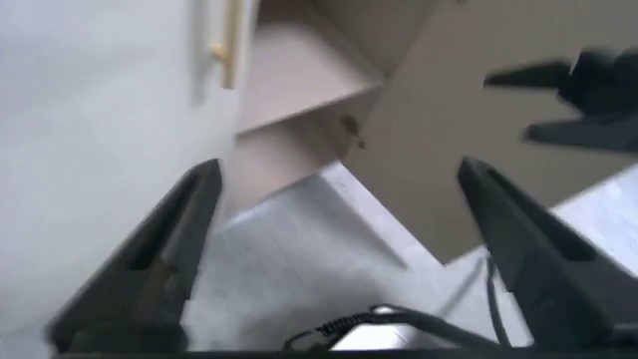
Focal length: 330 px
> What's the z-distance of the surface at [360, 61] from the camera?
72 centimetres or so.
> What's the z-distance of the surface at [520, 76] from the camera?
33 centimetres or so.
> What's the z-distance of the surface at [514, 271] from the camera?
10 centimetres or so.
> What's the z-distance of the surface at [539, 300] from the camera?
9 centimetres or so.
